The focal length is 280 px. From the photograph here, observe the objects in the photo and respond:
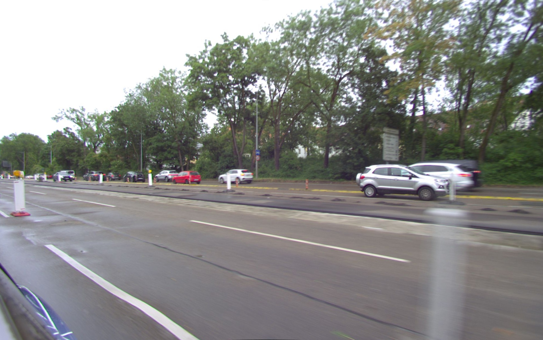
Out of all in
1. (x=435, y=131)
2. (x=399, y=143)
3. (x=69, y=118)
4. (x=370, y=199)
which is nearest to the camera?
(x=370, y=199)

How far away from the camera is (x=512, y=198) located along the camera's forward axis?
1236 cm

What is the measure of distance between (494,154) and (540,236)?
17144mm

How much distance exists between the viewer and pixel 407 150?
87.9ft

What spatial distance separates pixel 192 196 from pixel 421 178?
11.9 metres

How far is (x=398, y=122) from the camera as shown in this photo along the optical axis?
2484 cm

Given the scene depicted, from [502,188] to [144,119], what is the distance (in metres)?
46.7

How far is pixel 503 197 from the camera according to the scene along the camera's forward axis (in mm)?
12588

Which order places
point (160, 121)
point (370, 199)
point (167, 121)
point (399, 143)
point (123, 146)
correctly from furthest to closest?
point (123, 146)
point (160, 121)
point (167, 121)
point (399, 143)
point (370, 199)

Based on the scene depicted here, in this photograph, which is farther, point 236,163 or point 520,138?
point 236,163

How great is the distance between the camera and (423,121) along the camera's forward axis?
76.1 feet

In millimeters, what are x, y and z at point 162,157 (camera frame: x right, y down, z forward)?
(-16556, -1802, 44538)

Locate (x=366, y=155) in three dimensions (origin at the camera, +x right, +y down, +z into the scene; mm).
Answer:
(8724, -1131, 24705)

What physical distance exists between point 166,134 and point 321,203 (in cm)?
3810

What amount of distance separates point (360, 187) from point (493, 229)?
303 inches

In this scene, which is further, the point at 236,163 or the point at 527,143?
the point at 236,163

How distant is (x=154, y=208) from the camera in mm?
11118

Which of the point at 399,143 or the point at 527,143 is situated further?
the point at 399,143

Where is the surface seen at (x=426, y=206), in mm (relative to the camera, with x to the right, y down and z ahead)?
(5776, 1335, 10260)

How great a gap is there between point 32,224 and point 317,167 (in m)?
24.6

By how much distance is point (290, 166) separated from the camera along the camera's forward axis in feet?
105

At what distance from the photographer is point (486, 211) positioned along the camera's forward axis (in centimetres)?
908

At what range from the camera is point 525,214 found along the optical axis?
825cm
